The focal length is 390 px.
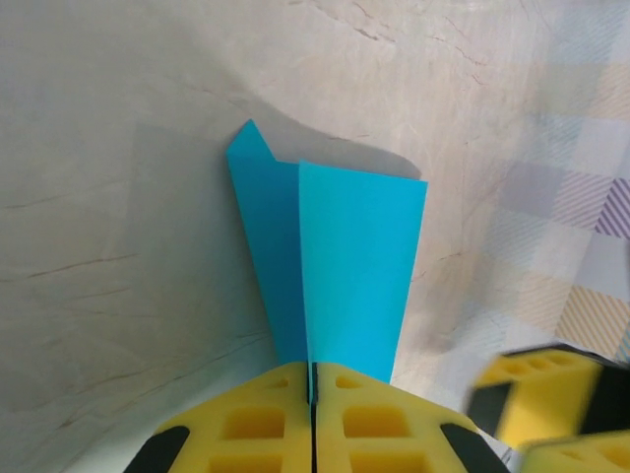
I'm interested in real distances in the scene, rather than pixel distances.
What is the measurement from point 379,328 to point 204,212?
87 millimetres

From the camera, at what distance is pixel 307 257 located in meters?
0.103

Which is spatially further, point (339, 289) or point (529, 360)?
point (529, 360)

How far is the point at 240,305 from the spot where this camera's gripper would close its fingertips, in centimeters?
2.6

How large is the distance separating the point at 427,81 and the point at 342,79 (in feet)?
0.141

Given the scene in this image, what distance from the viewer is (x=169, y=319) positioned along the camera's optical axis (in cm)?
8.3

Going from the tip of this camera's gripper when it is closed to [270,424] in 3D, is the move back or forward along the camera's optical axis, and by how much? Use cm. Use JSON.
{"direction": "back", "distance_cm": 2.2}

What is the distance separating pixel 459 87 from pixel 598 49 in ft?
0.682

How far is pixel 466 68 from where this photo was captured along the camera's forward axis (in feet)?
0.466

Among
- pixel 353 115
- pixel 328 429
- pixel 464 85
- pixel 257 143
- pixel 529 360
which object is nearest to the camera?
pixel 328 429

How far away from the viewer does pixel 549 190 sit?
0.946 ft

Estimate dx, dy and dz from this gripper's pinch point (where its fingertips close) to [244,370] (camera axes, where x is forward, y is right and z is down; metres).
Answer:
(0.012, -0.018, 0.001)

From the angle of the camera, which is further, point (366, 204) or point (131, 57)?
point (366, 204)

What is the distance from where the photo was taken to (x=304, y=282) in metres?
0.100

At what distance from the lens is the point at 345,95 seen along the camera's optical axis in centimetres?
10.0

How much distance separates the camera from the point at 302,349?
0.108 metres

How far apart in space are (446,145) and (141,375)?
12.9cm

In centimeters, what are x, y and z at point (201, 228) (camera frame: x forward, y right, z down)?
(8.2, -2.3, -0.2)

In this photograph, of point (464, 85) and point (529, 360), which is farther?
point (529, 360)

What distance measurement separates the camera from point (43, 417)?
6.9 centimetres

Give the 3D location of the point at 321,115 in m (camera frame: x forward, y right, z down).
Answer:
(0.097, 0.003, -0.031)

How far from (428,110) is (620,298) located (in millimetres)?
617

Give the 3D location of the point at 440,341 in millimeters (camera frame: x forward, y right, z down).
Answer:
(212, 72, 57)

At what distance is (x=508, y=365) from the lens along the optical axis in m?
0.184

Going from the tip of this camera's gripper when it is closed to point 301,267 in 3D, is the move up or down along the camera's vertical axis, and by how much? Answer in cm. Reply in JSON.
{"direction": "up", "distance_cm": 2.8}

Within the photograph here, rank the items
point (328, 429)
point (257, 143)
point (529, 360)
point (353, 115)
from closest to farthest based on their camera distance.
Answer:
point (328, 429)
point (257, 143)
point (353, 115)
point (529, 360)

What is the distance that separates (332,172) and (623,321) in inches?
26.06
